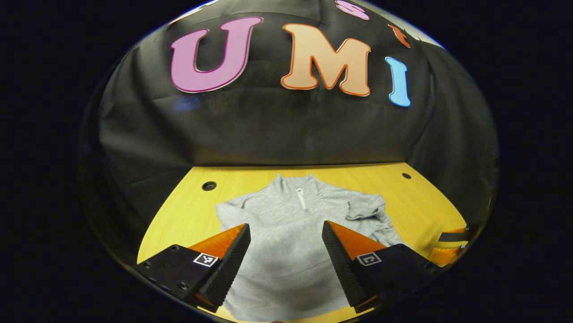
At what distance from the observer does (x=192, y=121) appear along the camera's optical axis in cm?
37.6

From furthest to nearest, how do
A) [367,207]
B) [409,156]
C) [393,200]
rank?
[409,156]
[393,200]
[367,207]

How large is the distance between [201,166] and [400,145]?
0.935 metres

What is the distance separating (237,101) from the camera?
1.227ft

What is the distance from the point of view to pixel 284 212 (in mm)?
357

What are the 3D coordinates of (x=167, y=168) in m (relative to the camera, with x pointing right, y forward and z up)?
(-0.491, 0.442, -0.019)

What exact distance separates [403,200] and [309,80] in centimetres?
56.6

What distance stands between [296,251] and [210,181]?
38.1 centimetres

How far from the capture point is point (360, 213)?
0.285m

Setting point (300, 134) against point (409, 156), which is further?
point (409, 156)

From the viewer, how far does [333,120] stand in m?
0.465

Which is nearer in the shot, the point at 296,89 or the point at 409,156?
the point at 296,89

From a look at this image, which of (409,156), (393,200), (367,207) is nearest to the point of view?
(367,207)

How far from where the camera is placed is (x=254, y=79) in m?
0.340

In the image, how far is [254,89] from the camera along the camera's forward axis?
0.359 meters

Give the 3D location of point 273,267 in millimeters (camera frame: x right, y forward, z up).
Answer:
(-24, 192, -210)

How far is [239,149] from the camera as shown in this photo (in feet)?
1.574

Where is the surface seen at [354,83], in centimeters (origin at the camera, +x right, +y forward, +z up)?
(23.3, 37.7, 31.3)

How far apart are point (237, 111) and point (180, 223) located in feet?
1.310

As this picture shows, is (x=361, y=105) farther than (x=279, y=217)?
Yes

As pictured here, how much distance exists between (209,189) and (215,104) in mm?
303

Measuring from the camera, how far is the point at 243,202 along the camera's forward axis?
0.362m

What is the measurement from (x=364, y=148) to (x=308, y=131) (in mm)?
265
